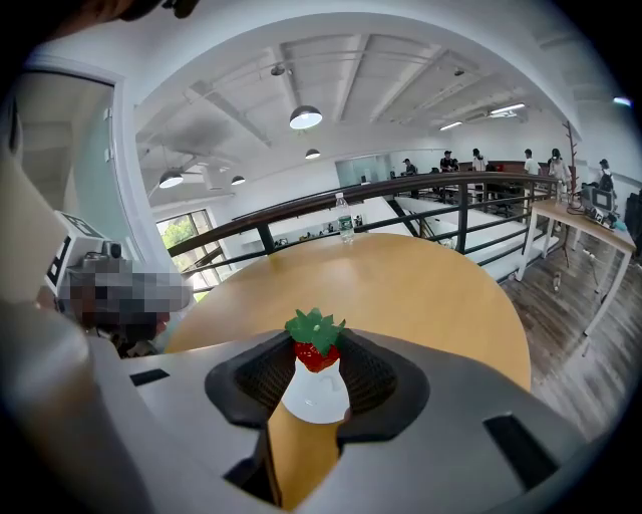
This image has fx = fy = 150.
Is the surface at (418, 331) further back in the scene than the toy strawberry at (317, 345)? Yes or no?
yes
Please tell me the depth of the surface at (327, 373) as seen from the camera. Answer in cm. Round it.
21
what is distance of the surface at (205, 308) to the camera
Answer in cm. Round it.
46
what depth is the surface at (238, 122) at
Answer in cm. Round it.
278
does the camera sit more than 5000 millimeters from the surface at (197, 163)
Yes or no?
no
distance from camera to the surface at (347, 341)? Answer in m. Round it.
0.09
